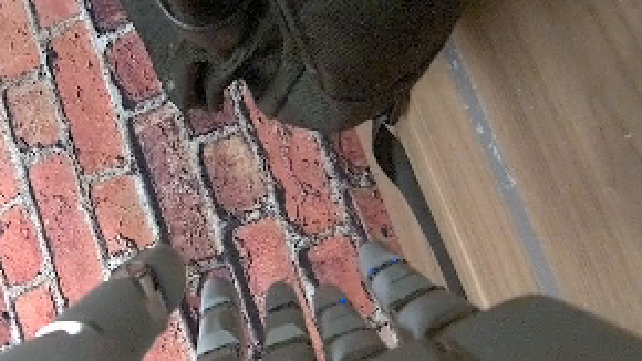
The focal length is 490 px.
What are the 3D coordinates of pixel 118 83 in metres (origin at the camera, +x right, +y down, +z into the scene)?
(-0.247, -0.110, 0.582)

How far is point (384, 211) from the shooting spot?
22.14 inches

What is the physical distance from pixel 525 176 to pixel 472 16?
79 millimetres

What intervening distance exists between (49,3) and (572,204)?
2.043 feet

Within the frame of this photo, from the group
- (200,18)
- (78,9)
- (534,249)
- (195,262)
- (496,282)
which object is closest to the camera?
(200,18)

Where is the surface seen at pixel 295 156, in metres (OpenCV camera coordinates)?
(-0.033, -0.023, 0.568)

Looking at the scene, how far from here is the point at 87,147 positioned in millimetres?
556

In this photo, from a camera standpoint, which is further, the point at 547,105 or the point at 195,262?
the point at 195,262

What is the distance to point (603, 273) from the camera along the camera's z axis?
0.247 metres

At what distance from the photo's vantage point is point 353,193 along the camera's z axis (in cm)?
56.2

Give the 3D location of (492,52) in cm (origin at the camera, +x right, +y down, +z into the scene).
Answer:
(8.0, -5.5, 27.8)

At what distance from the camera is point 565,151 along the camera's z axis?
0.810 feet

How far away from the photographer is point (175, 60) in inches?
10.23

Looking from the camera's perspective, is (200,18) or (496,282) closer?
(200,18)

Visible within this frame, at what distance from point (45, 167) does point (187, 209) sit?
7.23 inches

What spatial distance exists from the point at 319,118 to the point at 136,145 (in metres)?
0.391

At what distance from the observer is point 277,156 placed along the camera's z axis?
567mm

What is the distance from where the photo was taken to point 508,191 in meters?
0.306

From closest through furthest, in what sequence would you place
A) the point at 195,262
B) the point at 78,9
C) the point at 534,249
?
the point at 534,249, the point at 195,262, the point at 78,9

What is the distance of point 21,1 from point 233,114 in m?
0.323

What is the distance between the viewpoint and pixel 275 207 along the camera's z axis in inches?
21.70

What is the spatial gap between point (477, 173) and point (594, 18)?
0.444 feet

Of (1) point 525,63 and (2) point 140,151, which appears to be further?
(2) point 140,151
